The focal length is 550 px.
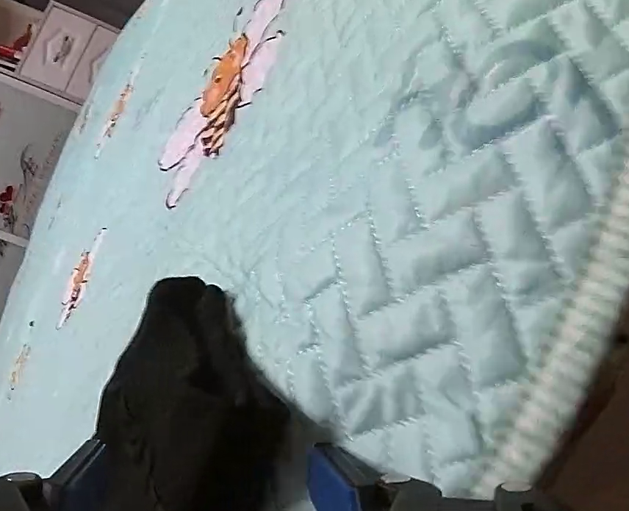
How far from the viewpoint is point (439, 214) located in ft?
0.469

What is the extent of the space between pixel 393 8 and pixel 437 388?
0.440ft

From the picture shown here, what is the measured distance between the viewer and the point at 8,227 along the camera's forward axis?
7.430ft

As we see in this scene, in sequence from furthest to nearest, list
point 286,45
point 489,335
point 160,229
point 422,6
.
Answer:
point 160,229
point 286,45
point 422,6
point 489,335

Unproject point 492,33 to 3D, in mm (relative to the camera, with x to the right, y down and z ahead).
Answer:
(52, -63, 142)

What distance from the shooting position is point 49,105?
2236 mm

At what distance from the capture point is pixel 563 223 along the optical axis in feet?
0.392

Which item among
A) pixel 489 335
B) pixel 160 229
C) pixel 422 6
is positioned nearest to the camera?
pixel 489 335

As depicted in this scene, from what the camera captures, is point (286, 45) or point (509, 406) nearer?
point (509, 406)

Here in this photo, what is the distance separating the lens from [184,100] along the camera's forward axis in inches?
16.54

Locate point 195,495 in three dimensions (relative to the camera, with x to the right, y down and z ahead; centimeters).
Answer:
(-3.2, 6.7, 14.0)

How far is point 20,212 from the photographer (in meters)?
2.278

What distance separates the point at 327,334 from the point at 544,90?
3.67 inches

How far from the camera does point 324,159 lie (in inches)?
7.65

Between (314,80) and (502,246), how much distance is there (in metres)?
0.128

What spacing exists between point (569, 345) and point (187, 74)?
16.13 inches

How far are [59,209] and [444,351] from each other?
100.5 cm

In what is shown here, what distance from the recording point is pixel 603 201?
11.4 cm

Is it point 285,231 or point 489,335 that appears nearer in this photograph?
point 489,335

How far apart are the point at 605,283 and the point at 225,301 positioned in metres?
0.152

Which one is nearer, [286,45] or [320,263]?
[320,263]

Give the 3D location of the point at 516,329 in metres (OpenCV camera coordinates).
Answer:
(0.048, 0.016, 0.123)

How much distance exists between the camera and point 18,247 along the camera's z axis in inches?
90.75
